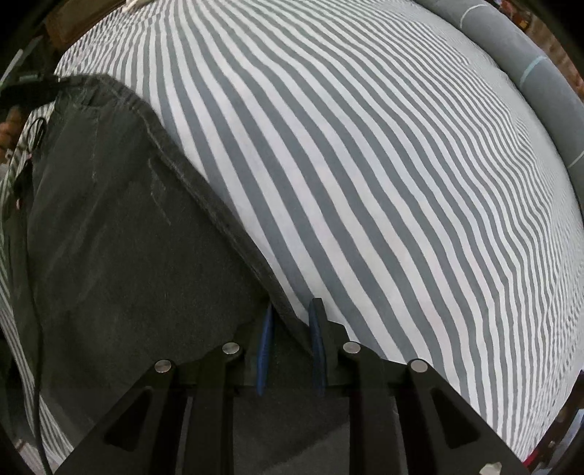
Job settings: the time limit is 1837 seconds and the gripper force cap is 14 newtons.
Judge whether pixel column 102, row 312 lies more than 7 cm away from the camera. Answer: yes
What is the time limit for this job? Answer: The time limit for this job is 1837 seconds.
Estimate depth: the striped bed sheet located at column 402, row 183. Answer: about 11.8 cm
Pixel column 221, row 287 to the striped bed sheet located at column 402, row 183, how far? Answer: about 11.6 cm
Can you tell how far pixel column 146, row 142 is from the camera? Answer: about 11.6 cm
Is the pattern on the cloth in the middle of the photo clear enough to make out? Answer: Yes, the grey and white stripes there are clear and easy to make out.
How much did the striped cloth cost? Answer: The photo doesn't show a price, so I can't tell what the striped cloth cost.
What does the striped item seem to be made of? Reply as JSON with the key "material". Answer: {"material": "fabric"}
